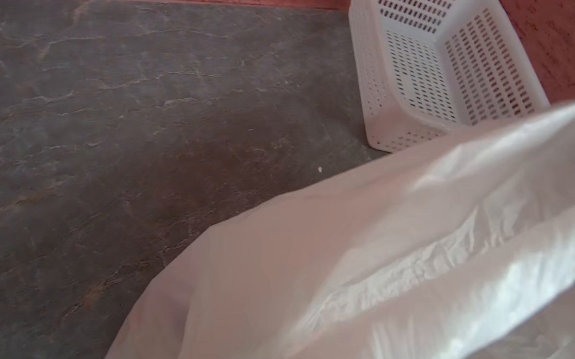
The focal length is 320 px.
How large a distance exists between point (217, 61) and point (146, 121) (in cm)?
13.5

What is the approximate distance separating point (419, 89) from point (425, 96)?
0.58 inches

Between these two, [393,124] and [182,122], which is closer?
[182,122]

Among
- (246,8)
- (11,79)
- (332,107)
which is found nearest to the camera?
(11,79)

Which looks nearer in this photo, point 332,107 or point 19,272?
point 19,272

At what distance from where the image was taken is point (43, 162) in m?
0.296

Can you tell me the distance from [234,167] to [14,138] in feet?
0.696

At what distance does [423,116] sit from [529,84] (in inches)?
9.99

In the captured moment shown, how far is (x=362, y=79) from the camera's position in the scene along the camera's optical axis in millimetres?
493

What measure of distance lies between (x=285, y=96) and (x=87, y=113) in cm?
24.0

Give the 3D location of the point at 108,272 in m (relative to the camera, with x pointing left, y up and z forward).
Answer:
(0.157, -0.077, 0.271)

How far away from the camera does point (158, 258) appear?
0.291 m

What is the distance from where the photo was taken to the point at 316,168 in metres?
0.410

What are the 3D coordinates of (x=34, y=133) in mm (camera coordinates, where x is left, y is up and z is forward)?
(247, 41, 305)

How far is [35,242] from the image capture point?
26.1 centimetres

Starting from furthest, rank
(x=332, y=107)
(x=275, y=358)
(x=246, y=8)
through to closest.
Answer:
(x=246, y=8) → (x=332, y=107) → (x=275, y=358)

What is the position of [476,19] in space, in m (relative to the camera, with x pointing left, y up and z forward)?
(-0.326, 0.258, 0.594)

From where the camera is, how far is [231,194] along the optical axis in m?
0.349

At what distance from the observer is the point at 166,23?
43.7 centimetres

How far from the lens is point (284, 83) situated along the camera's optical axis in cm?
46.3

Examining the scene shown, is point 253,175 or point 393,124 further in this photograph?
point 393,124

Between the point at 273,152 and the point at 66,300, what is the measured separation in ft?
0.826

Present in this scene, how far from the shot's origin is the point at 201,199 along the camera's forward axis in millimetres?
335
